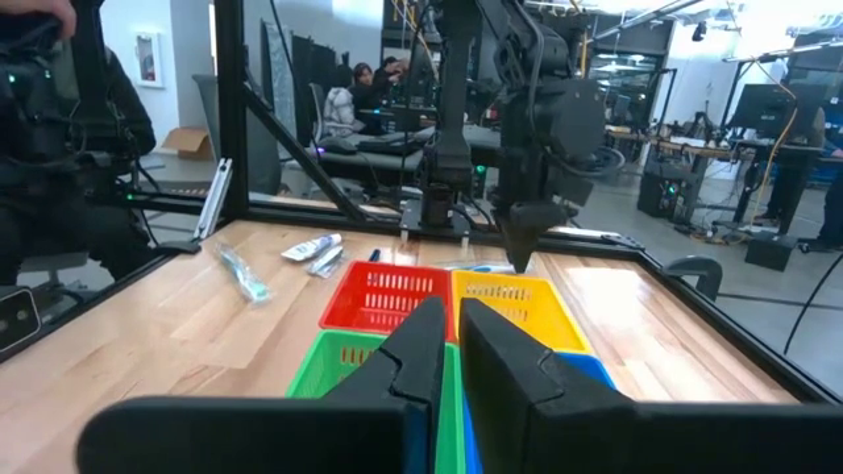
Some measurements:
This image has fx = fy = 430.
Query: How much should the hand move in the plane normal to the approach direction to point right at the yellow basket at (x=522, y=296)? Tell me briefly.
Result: You'd move 4.1 in right and 7.0 in down.
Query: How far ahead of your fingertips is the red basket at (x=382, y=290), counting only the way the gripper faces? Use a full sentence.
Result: The remaining forward travel before the fingers are even with the red basket at (x=382, y=290) is 13.5 in.
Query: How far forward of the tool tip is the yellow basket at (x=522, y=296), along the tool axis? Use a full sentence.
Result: Projected onto the approach axis, the distance from the fingertips to the yellow basket at (x=522, y=296) comes to 13.4 in.
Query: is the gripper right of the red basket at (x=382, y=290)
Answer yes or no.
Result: Yes
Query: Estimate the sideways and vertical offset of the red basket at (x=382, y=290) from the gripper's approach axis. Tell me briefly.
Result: Move 2.1 in left and 6.7 in down.
